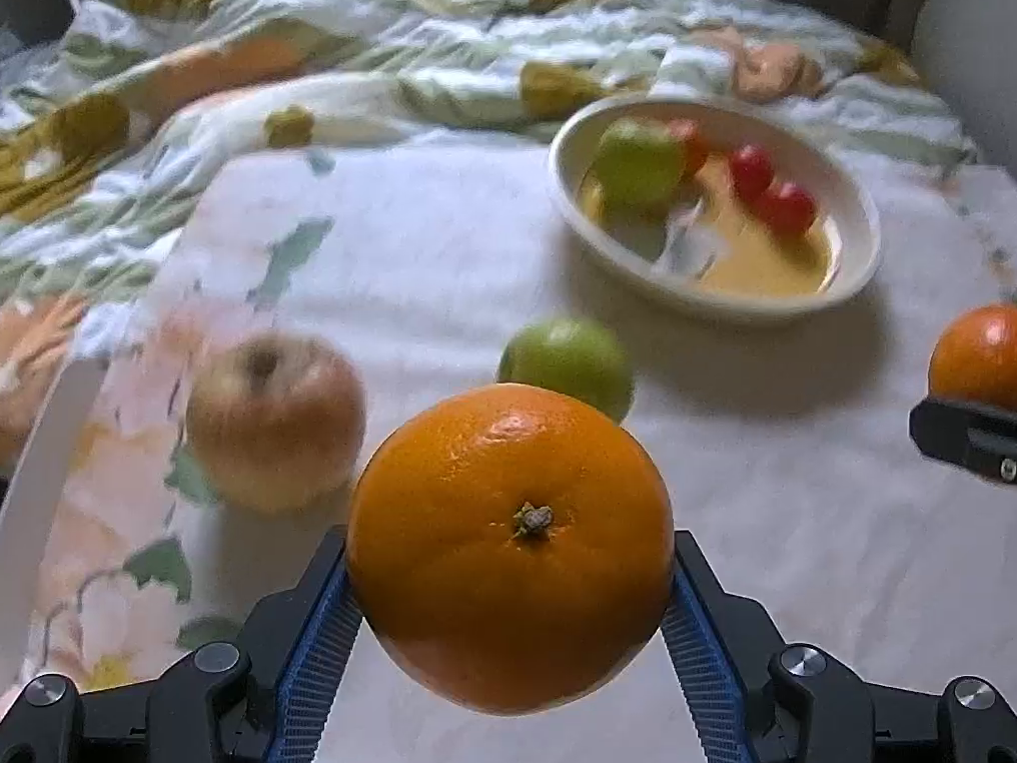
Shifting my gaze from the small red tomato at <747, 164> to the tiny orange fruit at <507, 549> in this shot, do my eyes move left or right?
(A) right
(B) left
B
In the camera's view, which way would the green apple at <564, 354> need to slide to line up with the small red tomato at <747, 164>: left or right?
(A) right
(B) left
A
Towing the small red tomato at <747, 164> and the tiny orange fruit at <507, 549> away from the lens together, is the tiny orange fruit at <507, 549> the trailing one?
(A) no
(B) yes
B
